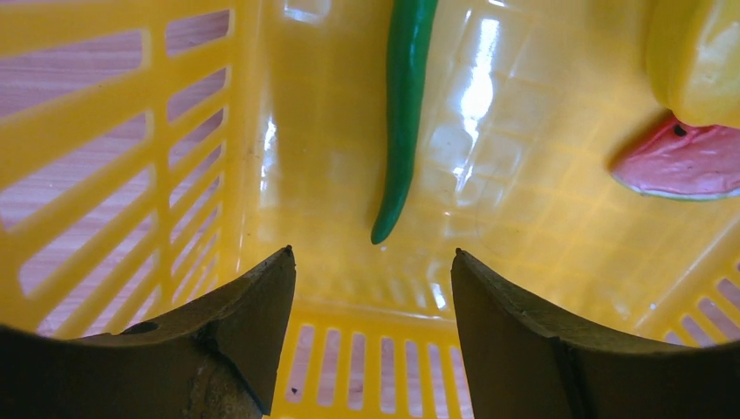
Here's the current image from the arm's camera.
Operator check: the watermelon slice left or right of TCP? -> right
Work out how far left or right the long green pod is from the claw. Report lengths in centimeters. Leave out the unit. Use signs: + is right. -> 1.4
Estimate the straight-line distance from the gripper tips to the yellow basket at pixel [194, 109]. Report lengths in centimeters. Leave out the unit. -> 8.1
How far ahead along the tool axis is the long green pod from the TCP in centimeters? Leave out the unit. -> 5.6
